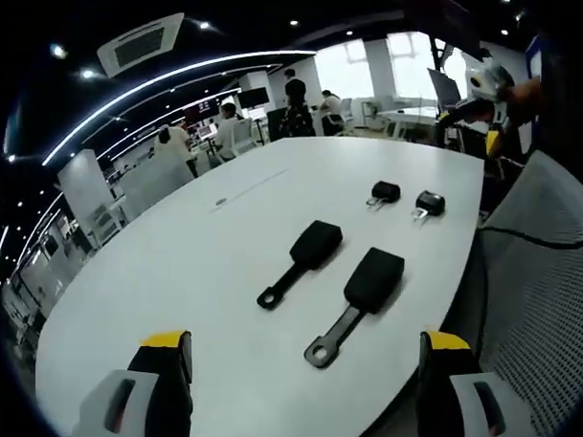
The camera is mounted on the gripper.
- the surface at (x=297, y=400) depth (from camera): 14 cm
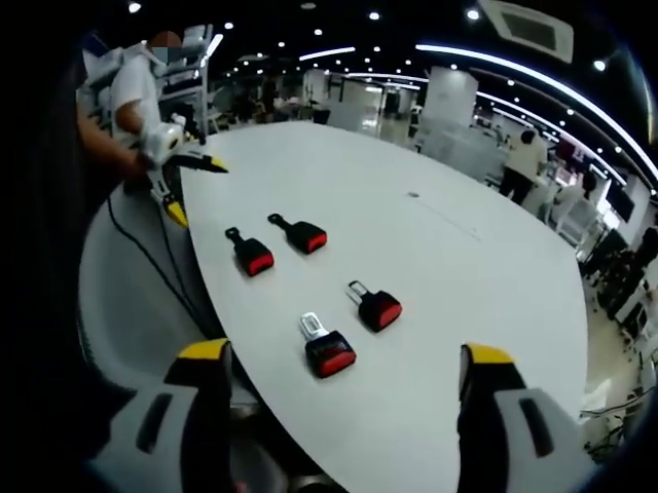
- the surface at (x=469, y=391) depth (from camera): 7 cm
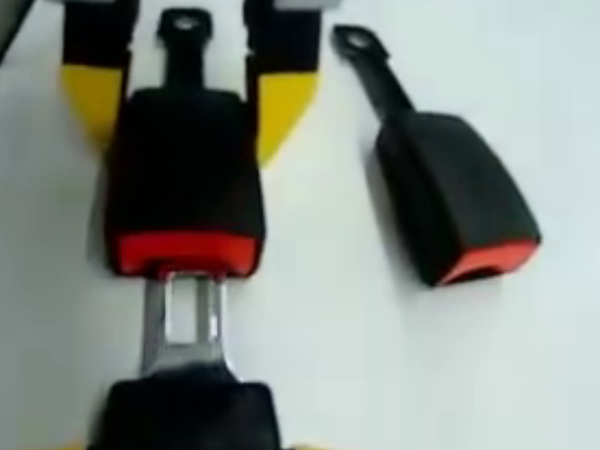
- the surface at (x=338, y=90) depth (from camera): 22 cm
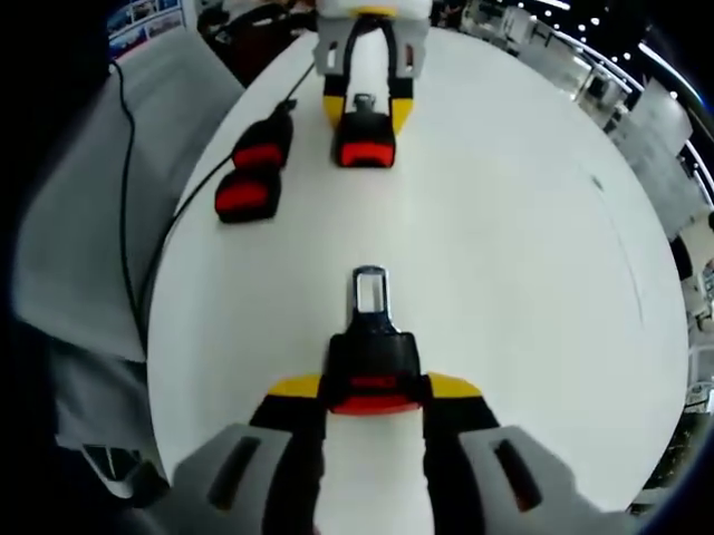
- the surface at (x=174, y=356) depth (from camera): 13 cm
